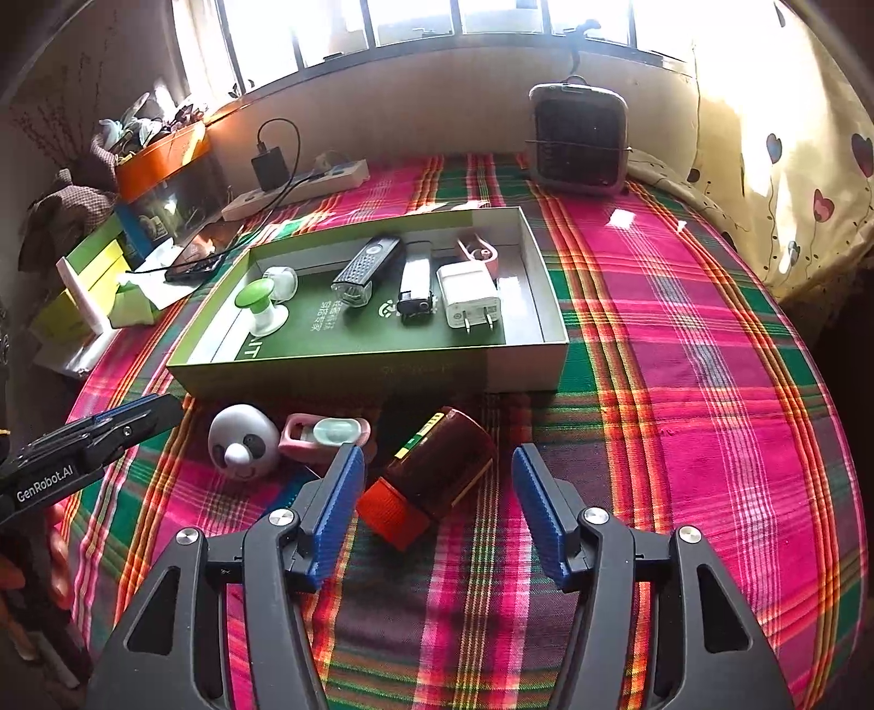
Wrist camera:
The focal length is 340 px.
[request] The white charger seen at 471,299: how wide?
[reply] 3.3 cm
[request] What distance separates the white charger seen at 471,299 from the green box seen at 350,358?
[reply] 7.8 cm
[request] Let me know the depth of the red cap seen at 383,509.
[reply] 11.4 cm
